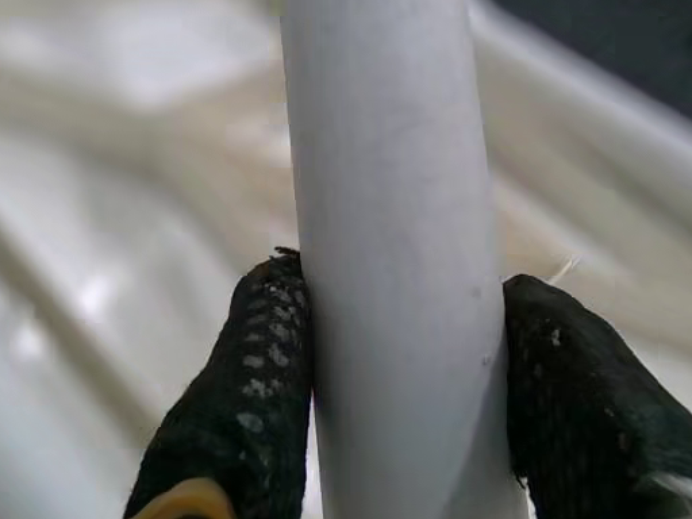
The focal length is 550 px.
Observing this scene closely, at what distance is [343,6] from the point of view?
0.249 feet

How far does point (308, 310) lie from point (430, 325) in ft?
0.060

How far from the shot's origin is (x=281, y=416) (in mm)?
64

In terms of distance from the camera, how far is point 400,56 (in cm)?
7.7

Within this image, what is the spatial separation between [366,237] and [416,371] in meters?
0.020

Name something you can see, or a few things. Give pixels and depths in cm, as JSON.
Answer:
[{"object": "leg", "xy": [391, 200], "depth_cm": 7.7}]

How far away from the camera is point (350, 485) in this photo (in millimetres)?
80

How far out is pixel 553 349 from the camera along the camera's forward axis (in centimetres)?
7.0

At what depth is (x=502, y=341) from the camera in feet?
0.262

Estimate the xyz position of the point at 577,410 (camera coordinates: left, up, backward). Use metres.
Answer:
(-0.027, -0.018, -0.063)

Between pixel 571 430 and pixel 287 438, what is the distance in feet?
0.109

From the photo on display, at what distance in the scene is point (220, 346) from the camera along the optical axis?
0.071 meters

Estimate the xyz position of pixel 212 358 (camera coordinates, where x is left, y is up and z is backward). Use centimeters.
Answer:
(1.7, -1.2, -6.9)

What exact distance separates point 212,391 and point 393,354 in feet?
0.088

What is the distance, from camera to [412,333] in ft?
0.255
